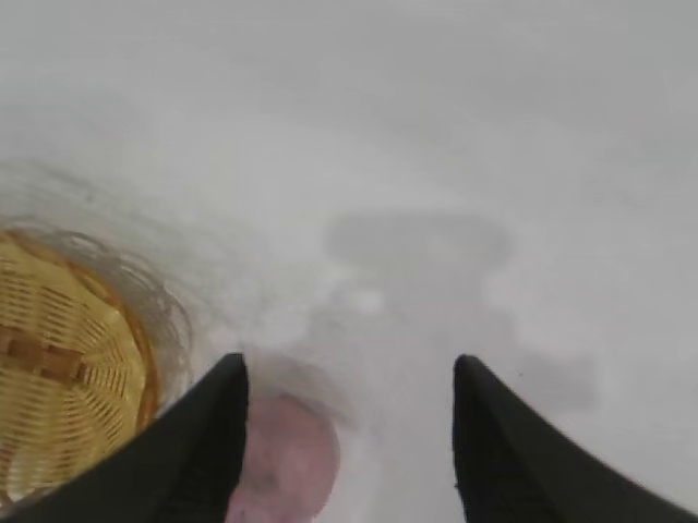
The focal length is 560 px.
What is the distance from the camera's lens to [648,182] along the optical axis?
0.255 m

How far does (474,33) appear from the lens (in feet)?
0.885

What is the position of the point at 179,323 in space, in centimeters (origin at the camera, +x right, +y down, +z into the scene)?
(-8.4, 3.6, 27.2)

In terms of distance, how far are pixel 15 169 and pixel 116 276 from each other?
0.078 m

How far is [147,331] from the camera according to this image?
0.274 metres

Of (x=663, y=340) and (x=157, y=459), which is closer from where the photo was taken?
(x=157, y=459)

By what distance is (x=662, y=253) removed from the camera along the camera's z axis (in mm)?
251

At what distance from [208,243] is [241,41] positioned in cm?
10.3

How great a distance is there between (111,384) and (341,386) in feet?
0.346

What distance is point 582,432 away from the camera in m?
0.249

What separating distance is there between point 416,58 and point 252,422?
18.3 centimetres

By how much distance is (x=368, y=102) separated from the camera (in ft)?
0.894

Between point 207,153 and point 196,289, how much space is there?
0.068 m

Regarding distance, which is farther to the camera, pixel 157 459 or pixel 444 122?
pixel 444 122

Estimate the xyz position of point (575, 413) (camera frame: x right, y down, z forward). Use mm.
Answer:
(99, 73, 250)

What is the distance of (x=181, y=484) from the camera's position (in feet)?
0.257

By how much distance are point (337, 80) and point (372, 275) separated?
3.84 inches

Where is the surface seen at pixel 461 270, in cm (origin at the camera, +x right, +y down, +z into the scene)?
(5.1, 1.0, 26.0)

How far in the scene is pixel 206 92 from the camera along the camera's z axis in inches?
11.10

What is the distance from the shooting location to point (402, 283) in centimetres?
26.3
